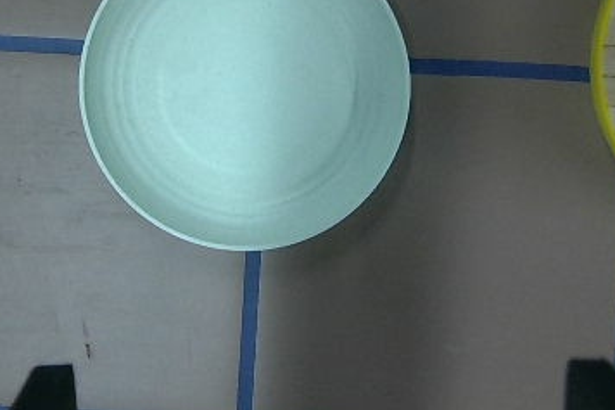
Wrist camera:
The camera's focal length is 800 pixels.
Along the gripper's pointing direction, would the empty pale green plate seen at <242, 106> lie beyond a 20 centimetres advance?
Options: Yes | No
Yes
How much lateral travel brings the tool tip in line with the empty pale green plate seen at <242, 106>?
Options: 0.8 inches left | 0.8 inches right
0.8 inches left
